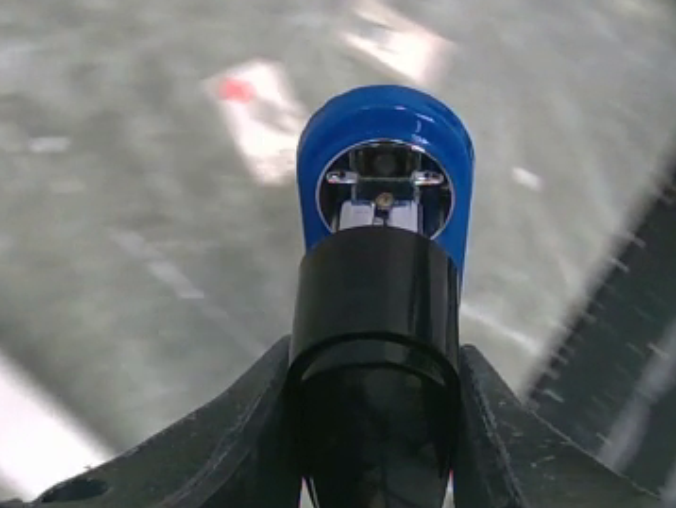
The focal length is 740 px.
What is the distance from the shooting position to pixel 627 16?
1.498ft

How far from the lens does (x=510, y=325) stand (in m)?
0.40

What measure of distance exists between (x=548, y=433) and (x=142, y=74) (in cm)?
29.0

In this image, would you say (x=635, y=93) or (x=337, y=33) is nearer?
(x=337, y=33)

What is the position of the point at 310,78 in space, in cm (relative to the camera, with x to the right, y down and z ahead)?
(-1.3, -8.6, 36.9)

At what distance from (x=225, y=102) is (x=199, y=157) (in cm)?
2.8

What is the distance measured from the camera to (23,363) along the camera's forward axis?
0.31m

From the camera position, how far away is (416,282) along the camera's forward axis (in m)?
0.12

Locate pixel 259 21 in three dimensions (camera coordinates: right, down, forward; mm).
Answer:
(-37, -111, 362)

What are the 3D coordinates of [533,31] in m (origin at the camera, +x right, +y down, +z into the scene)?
(0.115, -0.131, 0.426)

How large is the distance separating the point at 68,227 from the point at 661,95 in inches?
14.25

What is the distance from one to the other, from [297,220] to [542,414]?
173mm

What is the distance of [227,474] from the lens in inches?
3.24

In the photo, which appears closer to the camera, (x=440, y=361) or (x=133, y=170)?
(x=440, y=361)

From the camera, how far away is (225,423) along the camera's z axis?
0.320 feet

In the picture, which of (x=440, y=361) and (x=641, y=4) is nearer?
(x=440, y=361)

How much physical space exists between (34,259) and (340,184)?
0.20 metres

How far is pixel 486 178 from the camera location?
0.40 metres

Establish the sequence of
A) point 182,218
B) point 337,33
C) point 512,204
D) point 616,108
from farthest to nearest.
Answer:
point 616,108 → point 512,204 → point 337,33 → point 182,218

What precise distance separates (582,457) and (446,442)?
0.055ft

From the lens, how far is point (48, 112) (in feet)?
1.06

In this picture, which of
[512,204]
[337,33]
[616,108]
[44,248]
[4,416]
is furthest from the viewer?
[616,108]

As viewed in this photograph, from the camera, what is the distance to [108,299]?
32.3 cm
